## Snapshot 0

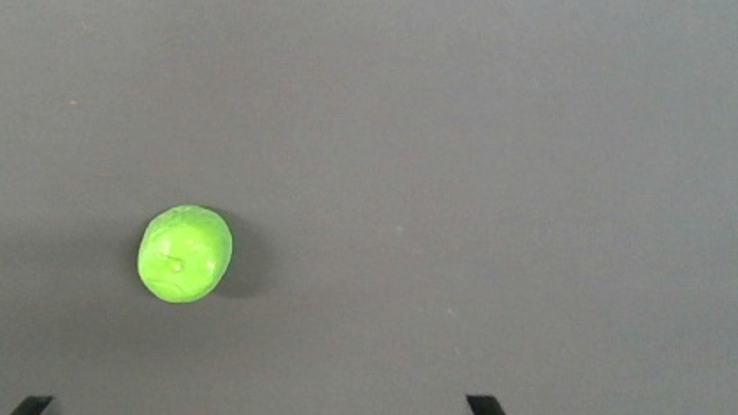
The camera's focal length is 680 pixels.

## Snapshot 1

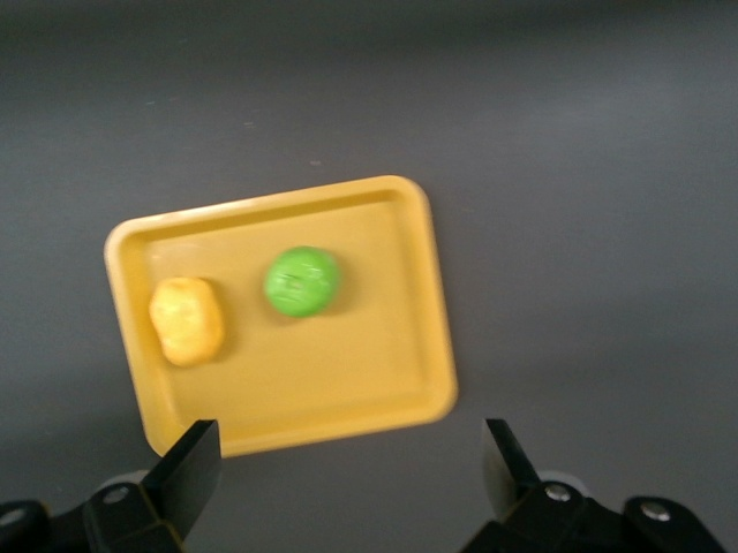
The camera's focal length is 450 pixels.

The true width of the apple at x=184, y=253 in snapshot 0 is 7.3 centimetres.
